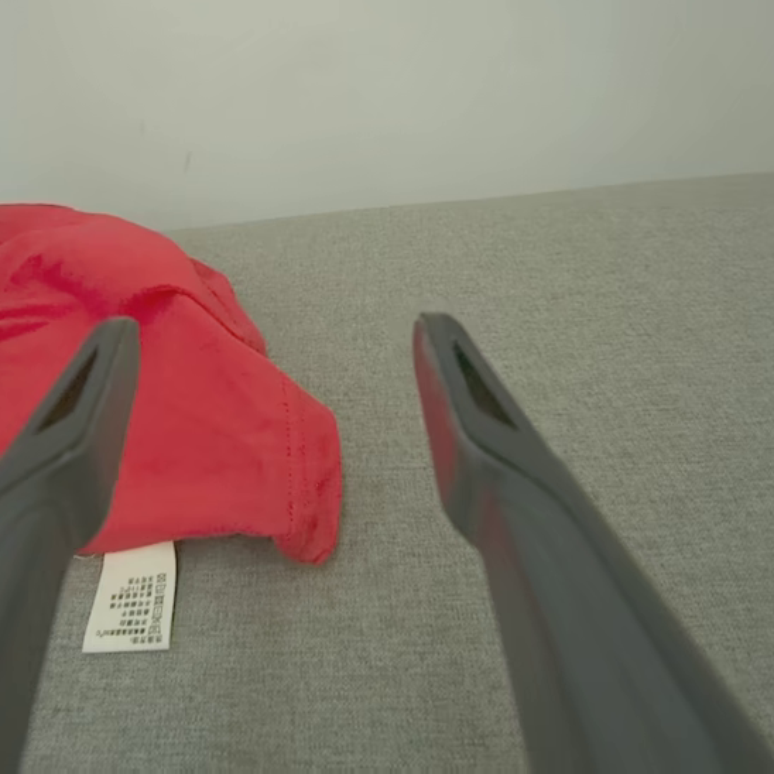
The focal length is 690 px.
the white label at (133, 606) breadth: 0.025 meters
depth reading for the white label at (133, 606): 0.209 meters
